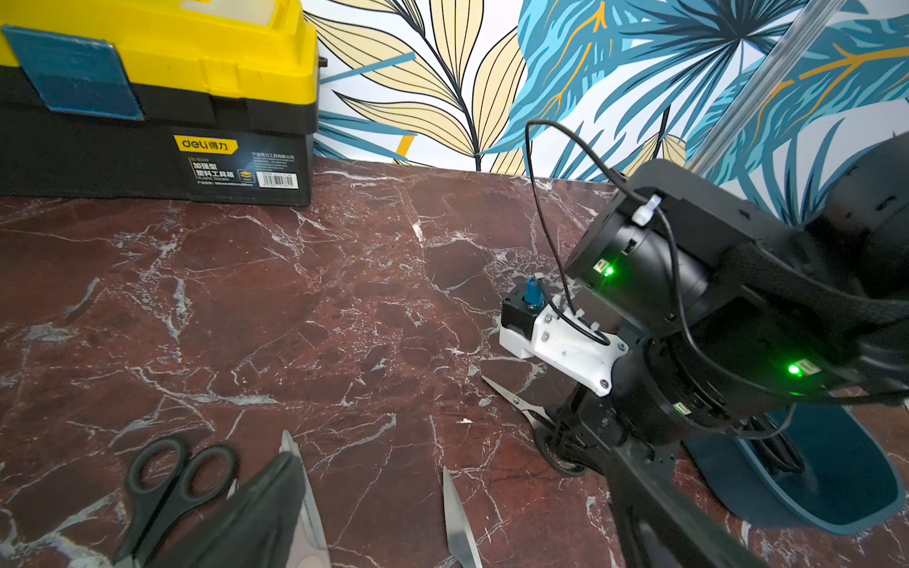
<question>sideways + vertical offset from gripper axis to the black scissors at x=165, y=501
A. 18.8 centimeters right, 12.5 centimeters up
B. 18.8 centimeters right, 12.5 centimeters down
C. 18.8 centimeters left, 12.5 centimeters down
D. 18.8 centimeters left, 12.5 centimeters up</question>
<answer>C. 18.8 centimeters left, 12.5 centimeters down</answer>
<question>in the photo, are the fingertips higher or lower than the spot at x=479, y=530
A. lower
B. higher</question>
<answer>B. higher</answer>
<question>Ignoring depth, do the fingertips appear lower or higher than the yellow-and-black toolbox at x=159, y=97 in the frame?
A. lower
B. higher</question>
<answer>A. lower</answer>
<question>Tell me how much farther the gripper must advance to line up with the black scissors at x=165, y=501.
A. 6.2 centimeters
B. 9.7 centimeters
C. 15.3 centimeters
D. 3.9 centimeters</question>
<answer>A. 6.2 centimeters</answer>
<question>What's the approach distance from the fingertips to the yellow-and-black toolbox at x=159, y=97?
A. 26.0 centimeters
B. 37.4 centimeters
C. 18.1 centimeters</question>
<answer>A. 26.0 centimeters</answer>
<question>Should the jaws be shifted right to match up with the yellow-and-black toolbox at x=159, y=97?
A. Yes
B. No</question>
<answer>B. No</answer>
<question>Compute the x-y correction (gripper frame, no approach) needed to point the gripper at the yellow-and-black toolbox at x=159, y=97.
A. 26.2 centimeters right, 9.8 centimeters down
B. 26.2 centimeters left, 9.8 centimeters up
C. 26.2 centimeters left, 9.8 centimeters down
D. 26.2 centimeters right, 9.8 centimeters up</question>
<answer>B. 26.2 centimeters left, 9.8 centimeters up</answer>
